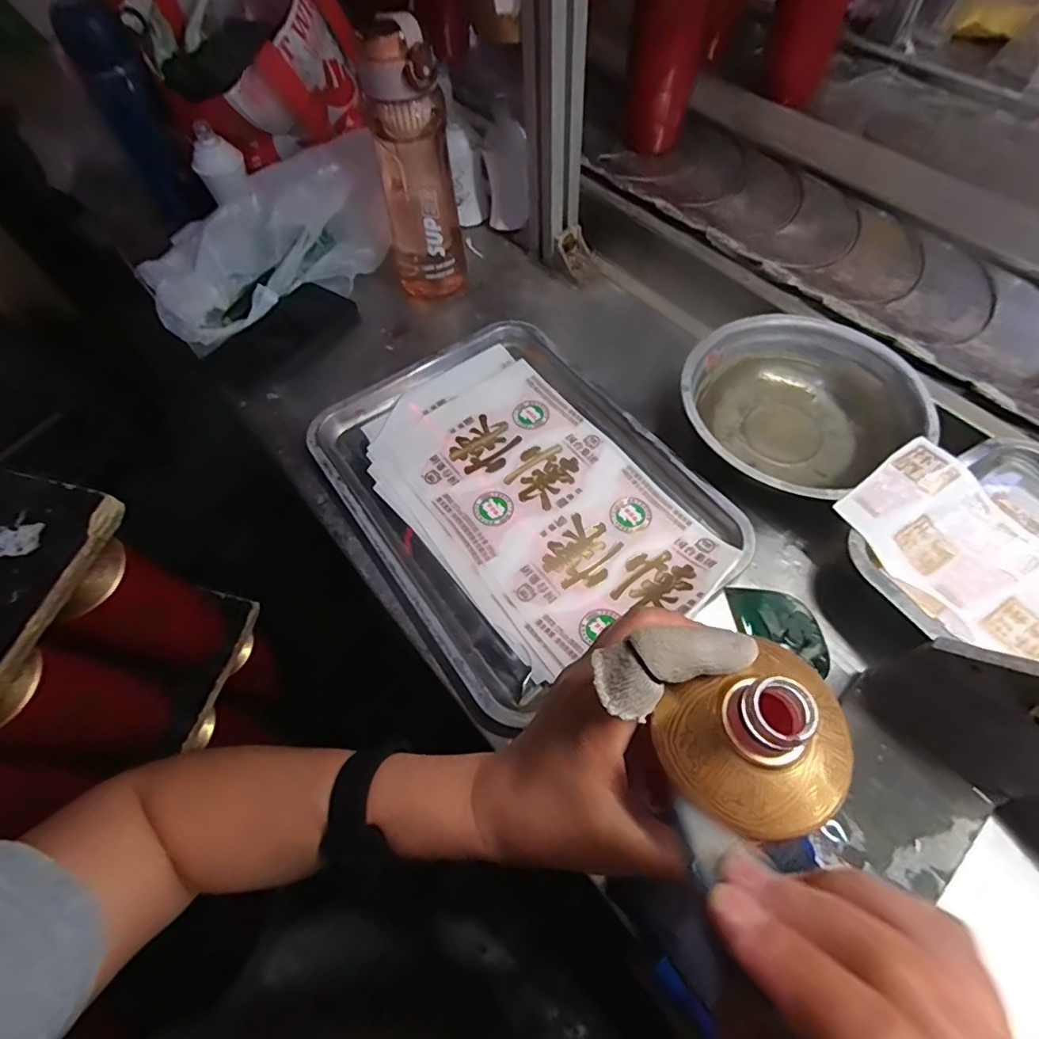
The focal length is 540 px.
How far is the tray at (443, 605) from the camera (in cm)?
46.5
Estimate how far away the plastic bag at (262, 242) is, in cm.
58.1
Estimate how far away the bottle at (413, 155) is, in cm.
53.2
